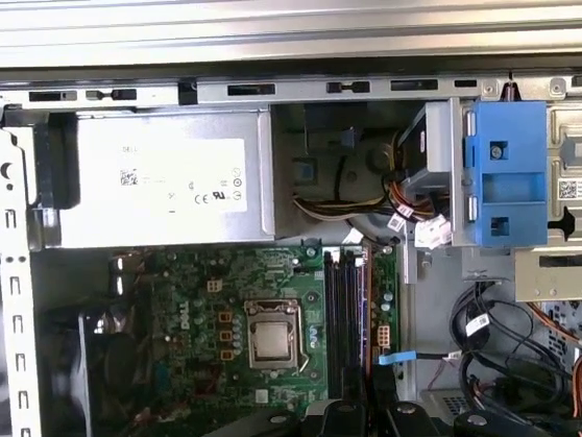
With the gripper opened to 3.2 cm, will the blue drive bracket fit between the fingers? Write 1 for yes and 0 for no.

0

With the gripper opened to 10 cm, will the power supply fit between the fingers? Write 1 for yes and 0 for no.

1

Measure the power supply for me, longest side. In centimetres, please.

10.8 cm

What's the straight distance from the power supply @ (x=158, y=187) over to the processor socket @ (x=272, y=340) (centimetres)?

19.5 cm

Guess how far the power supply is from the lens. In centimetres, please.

24.4 cm

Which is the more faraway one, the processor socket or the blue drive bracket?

the processor socket

